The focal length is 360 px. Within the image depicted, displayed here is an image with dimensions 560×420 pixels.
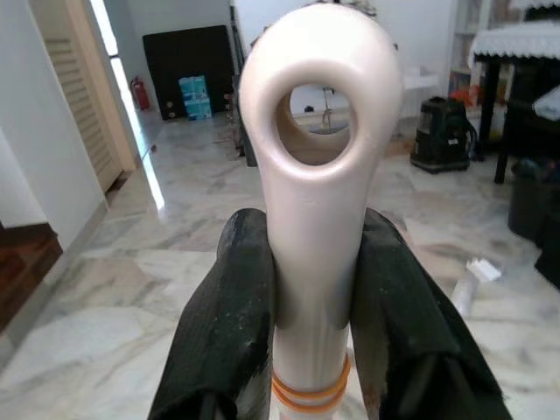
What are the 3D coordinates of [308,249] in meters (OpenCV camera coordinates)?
(0.005, 0.008, 0.070)

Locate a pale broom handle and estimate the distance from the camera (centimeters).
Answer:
(316, 174), 6.2 centimeters

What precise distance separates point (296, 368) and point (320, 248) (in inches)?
1.65

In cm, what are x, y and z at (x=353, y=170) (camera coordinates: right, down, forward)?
(1.3, -0.7, 6.2)

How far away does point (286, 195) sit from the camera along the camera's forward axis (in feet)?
0.217

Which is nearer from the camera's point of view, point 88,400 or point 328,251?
point 328,251

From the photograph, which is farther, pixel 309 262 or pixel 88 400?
pixel 88 400

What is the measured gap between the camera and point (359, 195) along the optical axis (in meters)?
0.067

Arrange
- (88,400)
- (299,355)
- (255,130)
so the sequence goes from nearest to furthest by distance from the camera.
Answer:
(255,130) < (299,355) < (88,400)

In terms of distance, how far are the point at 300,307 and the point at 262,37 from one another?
0.190 ft

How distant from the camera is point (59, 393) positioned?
3.190 ft

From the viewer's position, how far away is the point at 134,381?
98.1 cm

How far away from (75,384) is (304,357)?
45.78 inches

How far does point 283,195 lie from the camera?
0.067 metres

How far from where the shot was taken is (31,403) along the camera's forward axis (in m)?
0.957

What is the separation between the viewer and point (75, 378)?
101.0 centimetres

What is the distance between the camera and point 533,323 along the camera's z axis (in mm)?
1000
